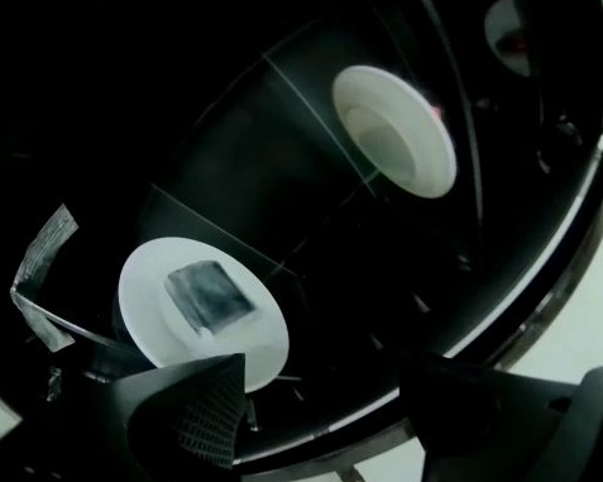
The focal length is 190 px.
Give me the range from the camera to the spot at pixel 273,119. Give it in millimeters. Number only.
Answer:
233
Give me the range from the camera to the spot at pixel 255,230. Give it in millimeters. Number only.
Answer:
322
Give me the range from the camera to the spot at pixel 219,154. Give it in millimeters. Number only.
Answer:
241
